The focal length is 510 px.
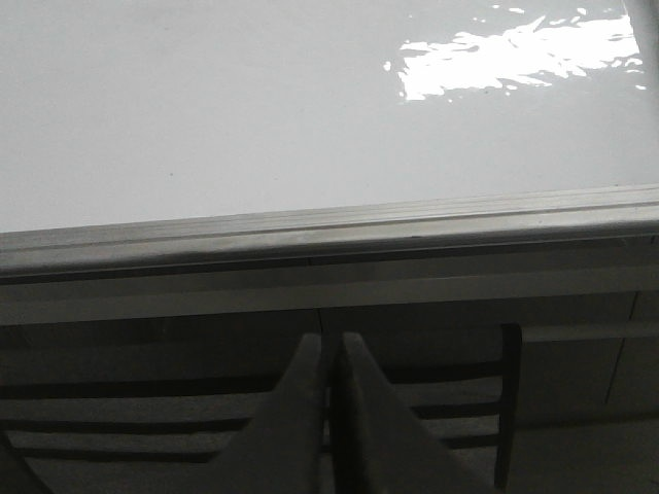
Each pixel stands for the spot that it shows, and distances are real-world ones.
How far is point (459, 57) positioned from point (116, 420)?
361 mm

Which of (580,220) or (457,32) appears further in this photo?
(457,32)

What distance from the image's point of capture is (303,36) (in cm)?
27.1

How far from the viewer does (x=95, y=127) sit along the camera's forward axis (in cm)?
27.8

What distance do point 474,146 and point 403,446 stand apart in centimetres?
20.0

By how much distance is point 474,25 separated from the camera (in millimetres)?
260

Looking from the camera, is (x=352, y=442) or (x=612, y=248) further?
(x=612, y=248)

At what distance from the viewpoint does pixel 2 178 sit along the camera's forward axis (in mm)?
279

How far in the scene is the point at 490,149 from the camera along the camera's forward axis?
0.248m

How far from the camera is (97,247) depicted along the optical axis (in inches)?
10.02

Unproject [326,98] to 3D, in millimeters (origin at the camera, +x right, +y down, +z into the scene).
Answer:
(-2, -67, 264)

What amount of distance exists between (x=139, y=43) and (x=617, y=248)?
0.267 metres

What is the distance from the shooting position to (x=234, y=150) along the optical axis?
26.5 centimetres

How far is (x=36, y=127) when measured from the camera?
282mm

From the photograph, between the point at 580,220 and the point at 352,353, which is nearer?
the point at 352,353

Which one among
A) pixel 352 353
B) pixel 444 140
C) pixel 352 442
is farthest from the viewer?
pixel 444 140

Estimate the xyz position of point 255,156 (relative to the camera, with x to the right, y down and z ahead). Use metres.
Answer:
(-0.038, -0.036, 0.263)

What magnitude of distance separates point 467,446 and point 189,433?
0.732 feet

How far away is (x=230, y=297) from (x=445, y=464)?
0.216m

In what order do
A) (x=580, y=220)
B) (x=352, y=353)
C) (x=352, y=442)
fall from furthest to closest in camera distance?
(x=580, y=220)
(x=352, y=353)
(x=352, y=442)

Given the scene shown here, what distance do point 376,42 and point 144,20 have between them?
0.130 m

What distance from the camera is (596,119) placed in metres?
0.243

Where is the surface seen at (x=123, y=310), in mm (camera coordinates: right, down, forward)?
(-114, 46, 282)
